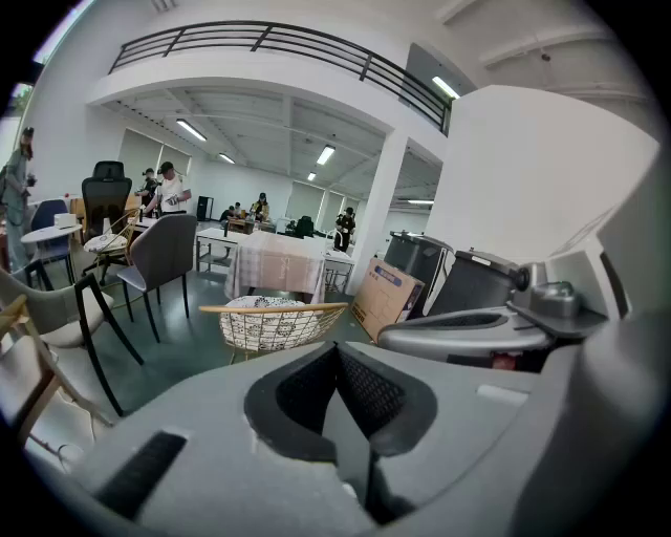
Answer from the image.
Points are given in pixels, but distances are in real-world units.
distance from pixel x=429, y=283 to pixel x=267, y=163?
The distance from pixel x=429, y=283 to pixel x=267, y=163 is 592 centimeters.
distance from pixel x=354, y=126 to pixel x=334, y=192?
The distance from pixel x=354, y=126 to pixel x=334, y=192 is 324 centimeters.
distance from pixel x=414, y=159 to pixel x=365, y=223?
The distance from pixel x=414, y=159 to pixel x=365, y=223 is 205 centimeters.
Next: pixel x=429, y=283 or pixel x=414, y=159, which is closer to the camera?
Depth-wise, of pixel x=429, y=283 and pixel x=414, y=159, the nearer is pixel x=429, y=283.
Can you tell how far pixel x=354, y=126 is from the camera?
In camera coordinates, pixel x=354, y=126 has a depth of 214 centimeters.
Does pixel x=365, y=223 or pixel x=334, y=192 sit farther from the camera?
Comparing how far pixel x=365, y=223 and pixel x=334, y=192 are from the camera, the farther is pixel x=334, y=192.
